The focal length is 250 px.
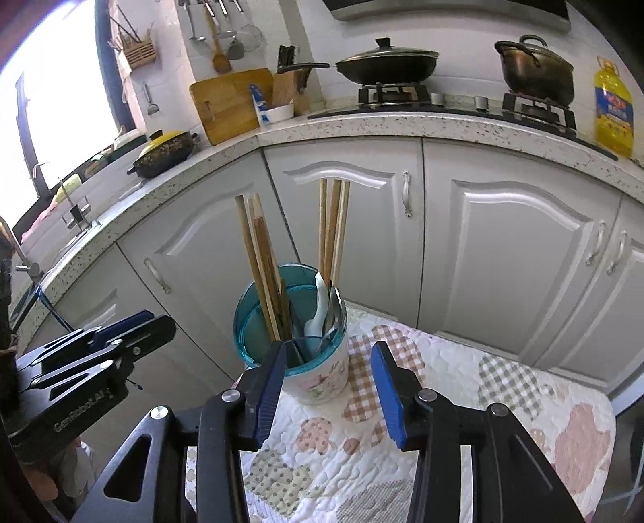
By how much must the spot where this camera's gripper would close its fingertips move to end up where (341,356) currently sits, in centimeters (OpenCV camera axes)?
(1.6, 3.4, 11.2)

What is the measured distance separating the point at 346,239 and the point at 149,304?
554 mm

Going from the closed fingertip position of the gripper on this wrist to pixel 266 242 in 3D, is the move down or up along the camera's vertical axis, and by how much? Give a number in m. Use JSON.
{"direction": "up", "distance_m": 0.083}

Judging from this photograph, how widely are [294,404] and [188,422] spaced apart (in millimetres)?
256

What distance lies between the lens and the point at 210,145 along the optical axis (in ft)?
2.488

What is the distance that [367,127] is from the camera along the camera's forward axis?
410 mm

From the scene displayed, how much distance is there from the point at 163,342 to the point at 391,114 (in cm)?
51.3

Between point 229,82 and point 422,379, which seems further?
point 229,82

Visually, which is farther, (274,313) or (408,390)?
(274,313)

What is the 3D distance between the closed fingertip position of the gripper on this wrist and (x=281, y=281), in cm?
16.2

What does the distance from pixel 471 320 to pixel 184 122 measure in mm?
1311

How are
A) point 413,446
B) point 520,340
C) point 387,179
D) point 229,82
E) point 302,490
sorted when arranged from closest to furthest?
point 413,446
point 302,490
point 387,179
point 520,340
point 229,82

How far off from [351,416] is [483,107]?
23.80 inches

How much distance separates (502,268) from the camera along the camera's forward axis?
0.461m

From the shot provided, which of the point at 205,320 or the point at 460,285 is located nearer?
the point at 460,285

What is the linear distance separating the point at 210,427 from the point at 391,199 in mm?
554

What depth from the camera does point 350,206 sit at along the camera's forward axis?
60.8 centimetres

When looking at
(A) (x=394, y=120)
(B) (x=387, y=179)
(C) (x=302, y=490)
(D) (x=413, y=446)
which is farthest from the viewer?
(B) (x=387, y=179)

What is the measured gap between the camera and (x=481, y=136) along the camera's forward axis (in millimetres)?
297

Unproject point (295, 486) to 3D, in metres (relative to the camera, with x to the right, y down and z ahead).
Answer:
(-0.034, 0.230, 0.215)

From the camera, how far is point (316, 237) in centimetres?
76.6

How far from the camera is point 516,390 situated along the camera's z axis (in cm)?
22.8

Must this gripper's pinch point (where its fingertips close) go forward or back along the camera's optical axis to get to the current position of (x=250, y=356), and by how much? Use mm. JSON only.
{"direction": "forward", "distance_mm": 109}

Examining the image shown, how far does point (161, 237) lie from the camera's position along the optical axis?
0.469m

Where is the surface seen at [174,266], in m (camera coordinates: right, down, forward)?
(-0.362, -0.046, 0.519)

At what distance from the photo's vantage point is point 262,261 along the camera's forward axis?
265mm

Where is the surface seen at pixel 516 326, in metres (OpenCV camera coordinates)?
(0.528, 0.114, 0.528)
